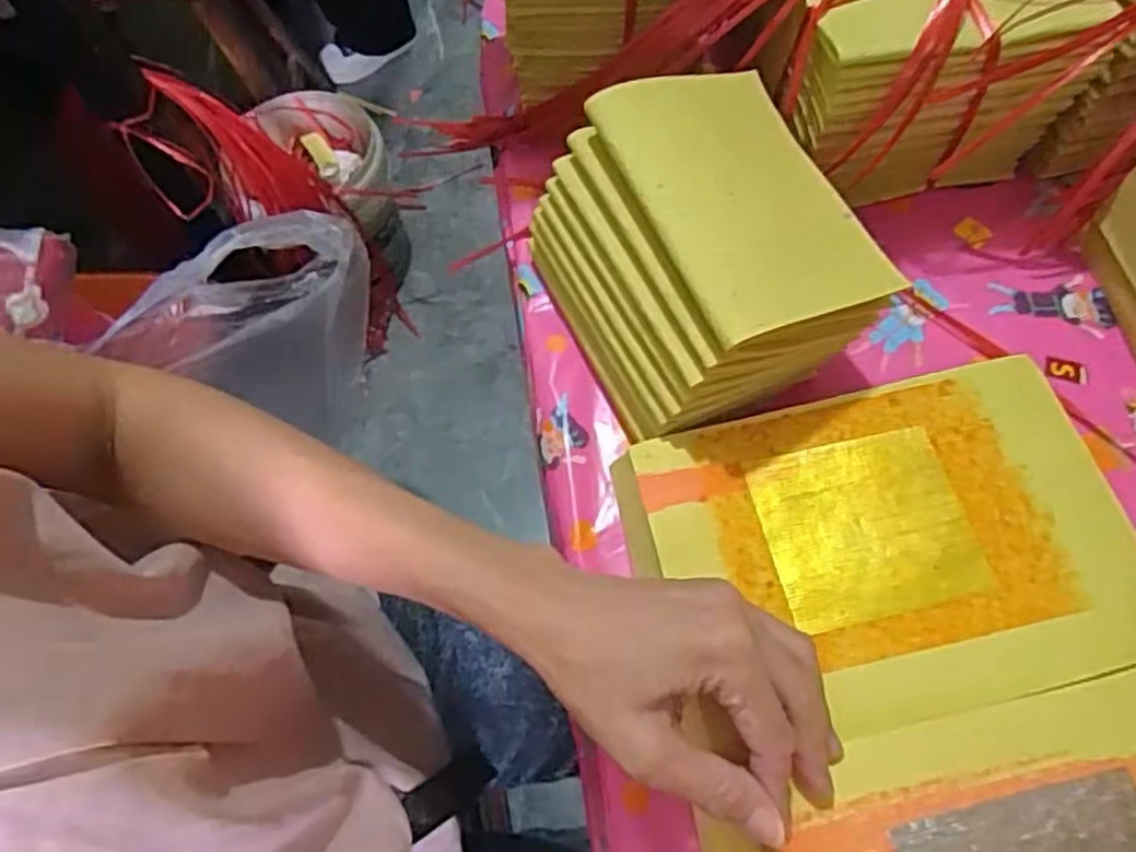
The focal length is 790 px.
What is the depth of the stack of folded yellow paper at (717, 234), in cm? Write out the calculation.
Endpoints: (605, 90), (786, 390)
Actual size: about 19.0 cm
Size in pixels = sqrt((786 - 605)^2 + (390 - 90)^2) = 350 px
Distance from the camera = focal length * actual size / size in pixels = 790 * 19.0 / 350 = 42.9 cm
